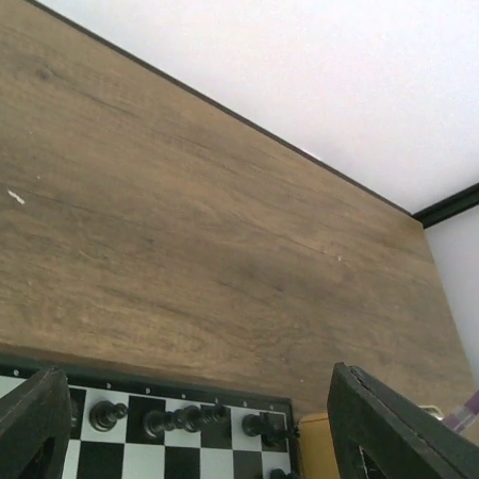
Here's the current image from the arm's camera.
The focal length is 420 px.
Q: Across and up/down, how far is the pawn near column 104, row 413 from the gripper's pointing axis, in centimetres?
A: Go 6.2 cm to the left and 14.6 cm down.
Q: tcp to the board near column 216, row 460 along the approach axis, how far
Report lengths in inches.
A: Around 5.7 in to go.
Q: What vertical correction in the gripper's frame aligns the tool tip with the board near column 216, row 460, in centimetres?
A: It's 21.4 cm down.
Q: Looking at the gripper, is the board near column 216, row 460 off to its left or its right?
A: The answer is right.
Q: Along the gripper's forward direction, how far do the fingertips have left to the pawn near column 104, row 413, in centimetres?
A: 12.8 cm along the approach axis.
